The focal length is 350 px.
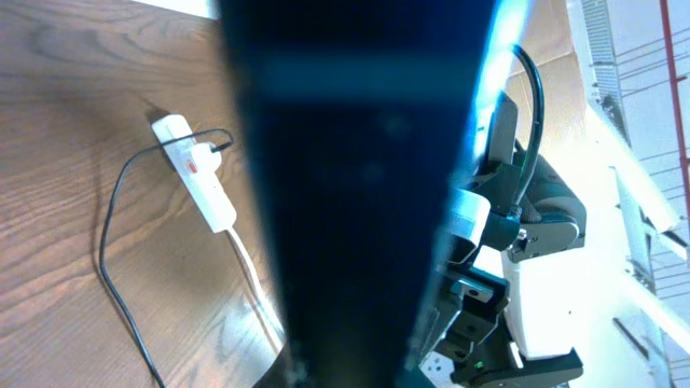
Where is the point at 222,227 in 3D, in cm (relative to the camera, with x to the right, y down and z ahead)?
(-21.6, 5.7, 60.3)

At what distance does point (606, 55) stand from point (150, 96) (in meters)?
3.551

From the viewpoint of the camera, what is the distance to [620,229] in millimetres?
3518

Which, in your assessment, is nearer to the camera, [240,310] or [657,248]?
[240,310]

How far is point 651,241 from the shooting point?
10.604 ft

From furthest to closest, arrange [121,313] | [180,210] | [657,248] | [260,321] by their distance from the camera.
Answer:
[657,248] → [260,321] → [180,210] → [121,313]

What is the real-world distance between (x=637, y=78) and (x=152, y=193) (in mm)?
3523

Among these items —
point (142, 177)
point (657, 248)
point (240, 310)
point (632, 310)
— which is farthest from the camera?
point (632, 310)

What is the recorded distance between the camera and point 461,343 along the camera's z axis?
230mm

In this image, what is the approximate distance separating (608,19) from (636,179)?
1.311 meters

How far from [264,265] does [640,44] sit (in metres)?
3.274

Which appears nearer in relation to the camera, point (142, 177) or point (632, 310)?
point (142, 177)

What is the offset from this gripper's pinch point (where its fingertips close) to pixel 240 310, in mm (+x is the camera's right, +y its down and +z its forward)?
(-184, 168, 510)

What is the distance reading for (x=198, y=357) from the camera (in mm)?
481

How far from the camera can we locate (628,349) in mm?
3897

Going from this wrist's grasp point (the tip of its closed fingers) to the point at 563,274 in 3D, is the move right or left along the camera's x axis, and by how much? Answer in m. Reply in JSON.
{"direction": "right", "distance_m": 0.184}

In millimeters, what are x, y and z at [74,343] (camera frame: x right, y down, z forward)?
(-269, 146, 341)

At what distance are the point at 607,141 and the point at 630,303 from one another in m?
1.933

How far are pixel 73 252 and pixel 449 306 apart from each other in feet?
1.284

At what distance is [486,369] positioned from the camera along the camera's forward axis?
0.366 meters

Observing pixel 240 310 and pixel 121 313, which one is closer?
pixel 121 313

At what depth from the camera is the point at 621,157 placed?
116.15 inches

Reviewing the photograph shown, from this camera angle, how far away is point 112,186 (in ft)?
1.447

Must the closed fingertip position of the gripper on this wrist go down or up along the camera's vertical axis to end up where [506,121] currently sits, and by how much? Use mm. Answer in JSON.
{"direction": "up", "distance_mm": 85}

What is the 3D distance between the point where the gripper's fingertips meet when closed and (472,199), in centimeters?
8.9

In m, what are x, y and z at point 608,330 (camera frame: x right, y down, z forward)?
(2.919, 1.520, 3.882)

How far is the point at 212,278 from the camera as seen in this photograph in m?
0.562
